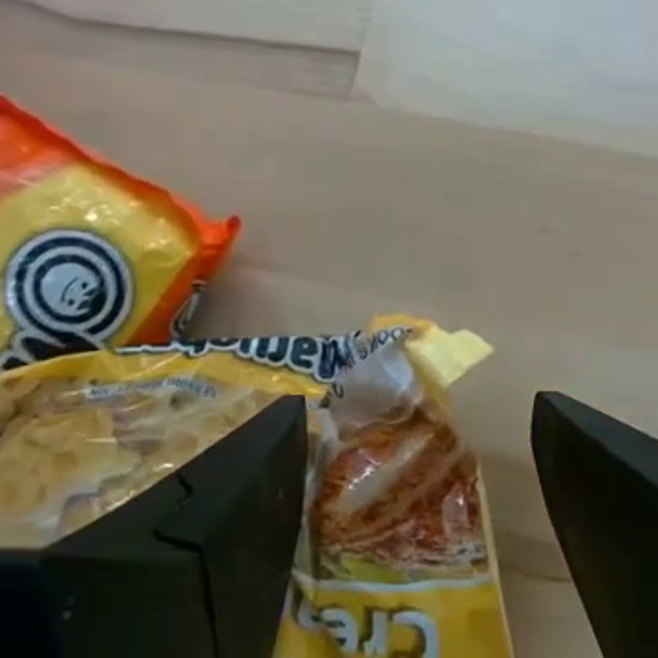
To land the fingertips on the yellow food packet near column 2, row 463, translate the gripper 80mm to the left, 7mm down and 2mm back.
